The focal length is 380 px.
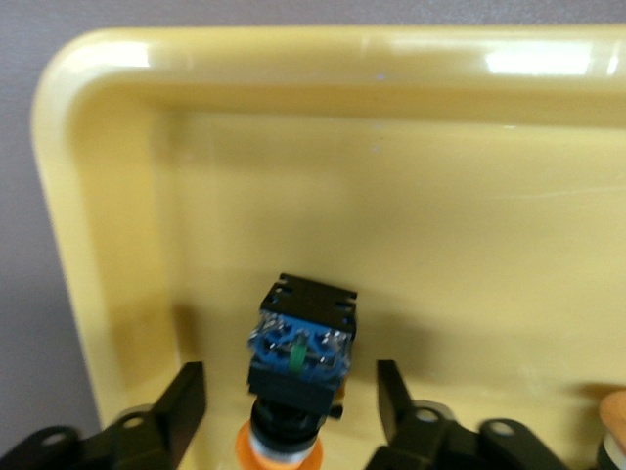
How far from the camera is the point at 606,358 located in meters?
0.144

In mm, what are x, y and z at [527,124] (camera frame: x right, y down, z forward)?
(68, -36, 120)

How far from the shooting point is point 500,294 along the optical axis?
14.2 centimetres

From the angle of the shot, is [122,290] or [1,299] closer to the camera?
[122,290]

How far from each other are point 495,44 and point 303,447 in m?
0.150

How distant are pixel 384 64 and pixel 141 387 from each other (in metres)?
0.164

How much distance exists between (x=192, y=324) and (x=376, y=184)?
105mm

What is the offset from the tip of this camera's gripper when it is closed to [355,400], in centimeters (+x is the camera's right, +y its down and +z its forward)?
(2.9, 1.6, 0.9)

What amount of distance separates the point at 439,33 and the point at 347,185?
0.058m

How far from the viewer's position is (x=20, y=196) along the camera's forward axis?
6.43 inches

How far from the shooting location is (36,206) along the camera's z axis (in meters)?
0.163

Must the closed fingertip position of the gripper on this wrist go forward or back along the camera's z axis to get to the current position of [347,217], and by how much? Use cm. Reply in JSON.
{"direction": "back", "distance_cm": 2.2}

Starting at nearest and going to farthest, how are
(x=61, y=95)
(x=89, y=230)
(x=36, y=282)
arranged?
(x=61, y=95) → (x=89, y=230) → (x=36, y=282)

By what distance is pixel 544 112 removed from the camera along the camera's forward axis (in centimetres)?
11.3

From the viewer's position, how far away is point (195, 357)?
180 mm

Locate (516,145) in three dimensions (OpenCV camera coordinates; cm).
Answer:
(6.6, -3.0, 12.3)

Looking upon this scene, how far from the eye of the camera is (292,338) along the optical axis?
5.33 inches

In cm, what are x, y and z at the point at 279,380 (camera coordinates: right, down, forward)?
(-1.3, 5.3, 13.8)

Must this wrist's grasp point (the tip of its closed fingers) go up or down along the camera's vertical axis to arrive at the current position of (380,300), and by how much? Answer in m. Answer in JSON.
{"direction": "up", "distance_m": 0.034}

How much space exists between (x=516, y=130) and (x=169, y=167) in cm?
12.5

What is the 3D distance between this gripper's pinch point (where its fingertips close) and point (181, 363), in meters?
0.058

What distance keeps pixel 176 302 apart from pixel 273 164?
79 mm

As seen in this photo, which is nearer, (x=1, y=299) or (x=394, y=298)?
(x=394, y=298)

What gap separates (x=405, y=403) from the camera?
0.119 meters

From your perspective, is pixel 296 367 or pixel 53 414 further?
pixel 53 414

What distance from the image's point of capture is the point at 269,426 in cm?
14.6

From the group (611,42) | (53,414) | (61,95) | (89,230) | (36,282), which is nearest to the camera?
(611,42)
